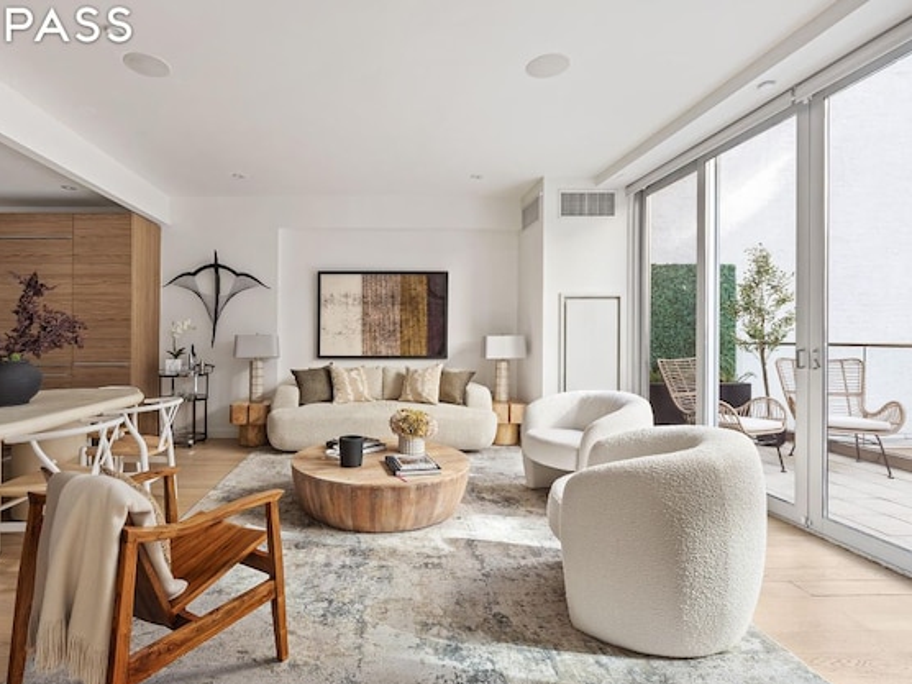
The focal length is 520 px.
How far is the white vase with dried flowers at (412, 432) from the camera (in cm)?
335.0
